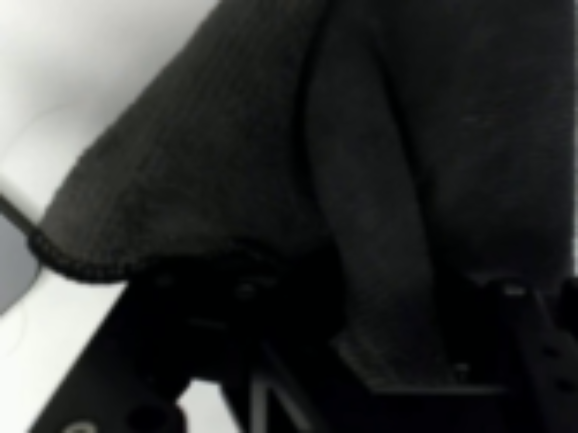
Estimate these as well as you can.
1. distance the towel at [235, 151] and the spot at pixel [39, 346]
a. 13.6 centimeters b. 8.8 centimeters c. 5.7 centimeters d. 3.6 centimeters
b.
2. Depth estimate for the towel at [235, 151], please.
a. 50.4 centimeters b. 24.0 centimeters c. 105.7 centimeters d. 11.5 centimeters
d.
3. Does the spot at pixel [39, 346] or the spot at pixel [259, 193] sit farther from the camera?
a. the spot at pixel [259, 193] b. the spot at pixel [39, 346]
b.
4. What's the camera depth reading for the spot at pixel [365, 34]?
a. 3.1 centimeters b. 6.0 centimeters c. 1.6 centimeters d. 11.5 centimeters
d.
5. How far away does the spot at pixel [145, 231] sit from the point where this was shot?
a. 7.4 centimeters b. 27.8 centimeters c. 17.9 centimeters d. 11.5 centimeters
d.
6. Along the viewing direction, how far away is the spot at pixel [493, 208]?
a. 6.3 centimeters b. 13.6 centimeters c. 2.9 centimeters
b.
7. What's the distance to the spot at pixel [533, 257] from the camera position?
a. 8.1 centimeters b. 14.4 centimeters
b.
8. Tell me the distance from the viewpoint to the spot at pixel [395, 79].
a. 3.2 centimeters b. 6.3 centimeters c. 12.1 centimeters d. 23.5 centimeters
c.
